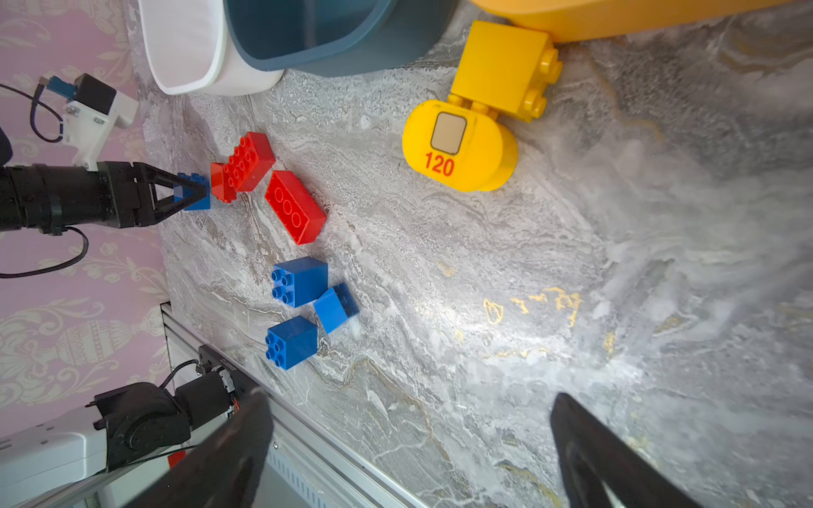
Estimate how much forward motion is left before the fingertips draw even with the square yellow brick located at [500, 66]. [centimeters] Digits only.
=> 9.8
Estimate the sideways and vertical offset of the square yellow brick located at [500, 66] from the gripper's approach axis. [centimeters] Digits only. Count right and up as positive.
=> (+4.6, +9.8)
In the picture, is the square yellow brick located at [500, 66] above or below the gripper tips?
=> above
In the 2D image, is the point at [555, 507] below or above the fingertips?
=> below
